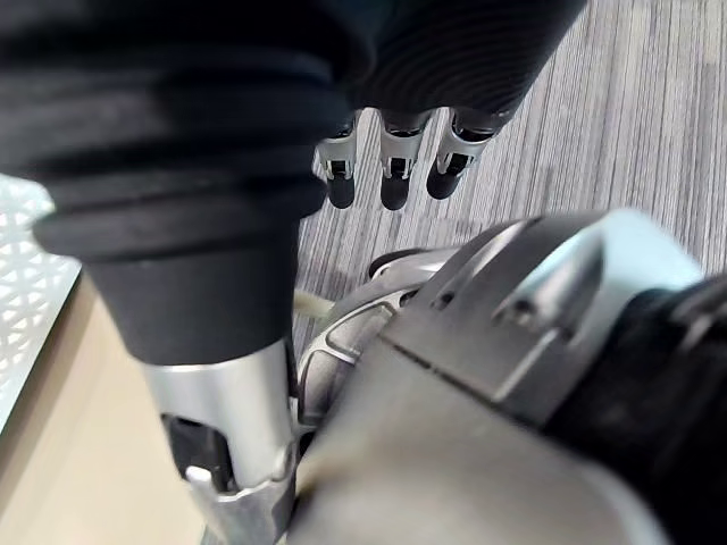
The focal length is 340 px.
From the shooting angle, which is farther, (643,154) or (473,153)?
(643,154)

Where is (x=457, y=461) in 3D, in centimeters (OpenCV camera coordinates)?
(2.2, 3.8, 7.4)

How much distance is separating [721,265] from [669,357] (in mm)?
663

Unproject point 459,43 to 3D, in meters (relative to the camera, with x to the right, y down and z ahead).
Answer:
(0.021, -0.048, 0.068)

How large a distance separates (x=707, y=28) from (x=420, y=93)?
2.877ft

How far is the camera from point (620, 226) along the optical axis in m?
0.085

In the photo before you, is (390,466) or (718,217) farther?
(718,217)

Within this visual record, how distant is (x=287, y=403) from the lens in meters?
0.073

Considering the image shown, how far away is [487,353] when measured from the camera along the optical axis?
85mm

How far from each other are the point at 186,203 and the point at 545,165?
68.3 centimetres

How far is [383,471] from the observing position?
8.3 centimetres

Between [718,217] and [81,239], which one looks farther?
[718,217]

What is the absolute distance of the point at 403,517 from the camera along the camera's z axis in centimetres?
7.4

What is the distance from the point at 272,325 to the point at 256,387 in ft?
0.042

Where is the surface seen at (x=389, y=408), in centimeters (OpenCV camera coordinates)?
(1.0, 3.4, 9.4)

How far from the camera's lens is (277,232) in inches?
2.12

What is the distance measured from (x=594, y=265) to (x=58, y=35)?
0.101m

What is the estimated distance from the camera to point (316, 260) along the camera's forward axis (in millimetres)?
669

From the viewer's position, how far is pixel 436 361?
0.094m

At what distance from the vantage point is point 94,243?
4.8 centimetres

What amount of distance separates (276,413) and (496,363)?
51mm

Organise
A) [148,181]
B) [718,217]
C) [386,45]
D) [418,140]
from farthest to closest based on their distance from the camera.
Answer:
[718,217]
[418,140]
[386,45]
[148,181]

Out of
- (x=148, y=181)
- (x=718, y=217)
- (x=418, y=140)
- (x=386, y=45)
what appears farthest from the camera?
(x=718, y=217)
